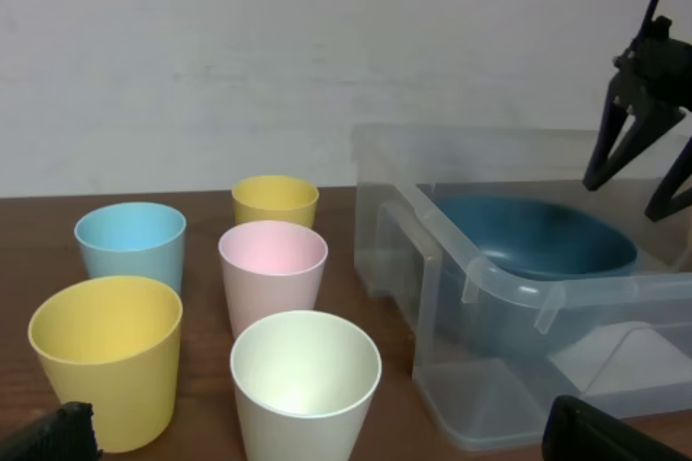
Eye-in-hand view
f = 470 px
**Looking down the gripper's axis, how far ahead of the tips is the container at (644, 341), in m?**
0.151 m from the fingertips.

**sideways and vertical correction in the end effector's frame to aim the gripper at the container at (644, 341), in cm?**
Move 19.4 cm right and 9.0 cm down.

